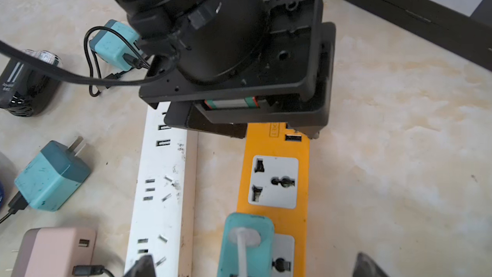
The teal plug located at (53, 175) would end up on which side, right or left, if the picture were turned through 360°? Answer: left
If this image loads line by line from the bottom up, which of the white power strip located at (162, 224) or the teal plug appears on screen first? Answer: the white power strip
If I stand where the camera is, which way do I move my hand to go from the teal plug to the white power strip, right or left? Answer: right
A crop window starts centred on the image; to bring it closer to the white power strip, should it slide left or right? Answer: left
